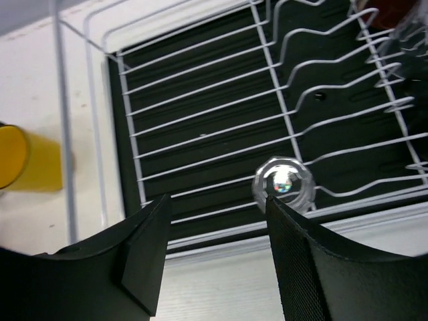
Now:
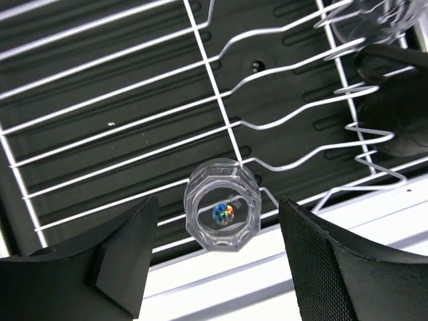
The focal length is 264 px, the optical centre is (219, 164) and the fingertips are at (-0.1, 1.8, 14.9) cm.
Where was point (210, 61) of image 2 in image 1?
[281, 89]
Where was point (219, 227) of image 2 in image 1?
[278, 194]
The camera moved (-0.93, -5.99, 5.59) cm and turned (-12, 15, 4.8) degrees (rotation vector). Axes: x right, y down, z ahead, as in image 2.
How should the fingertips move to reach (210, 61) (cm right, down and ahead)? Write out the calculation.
Same point in image 1: (281, 89)
Lens distortion: small
Without the rotation = (281, 89) rotated by (12, -15, -4.8) degrees = (204, 25)
Shift in y = 25 - 61 = -36 px
Pixels from centre = 25 - 164 = -139 px
Depth = (focal length * move down - pixels from centre * move ahead) / shift = (264 * (-5.99) - (-139) * 5.59) / (-36) = (-1581.36 - (-777.01)) / (-36) = -804.35 / (-36) = 22.3 cm
Right of the camera = (x - centre x) * depth / focal length = (210 - 219) * 22.3 / 264 = -0.8 cm
Down from the camera = (y - centre y) * depth / focal length = (61 - 164) * 22.3 / 264 = -8.7 cm
Offset = (right, down, depth) - fingertips = (-0.8, -8.7, 22.3) - (-0.1, 1.8, 14.9) = (-0.7, -10.5, 7.4) cm
Between the fingers? no
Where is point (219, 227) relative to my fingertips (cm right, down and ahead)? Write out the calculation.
Same point in image 1: (278, 194)
Lens distortion: small
Without the rotation = (278, 194) rotated by (12, -15, -4.8) degrees = (208, 136)
Shift in y = 136 - 227 = -91 px
Pixels from centre = 136 - 164 = -28 px
Depth = (focal length * move down - pixels from centre * move ahead) / shift = (264 * (-5.99) - (-28) * 5.59) / (-91) = (-1581.36 - (-156.52)) / (-91) = -1424.84 / (-91) = 15.7 cm
Right of the camera = (x - centre x) * depth / focal length = (219 - 219) * 15.7 / 264 = 0.0 cm
Down from the camera = (y - centre y) * depth / focal length = (227 - 164) * 15.7 / 264 = 3.7 cm
Offset = (right, down, depth) - fingertips = (0.0, 3.7, 15.7) - (-0.1, 1.8, 14.9) = (0.1, 1.9, 0.8) cm
Between the fingers? maybe
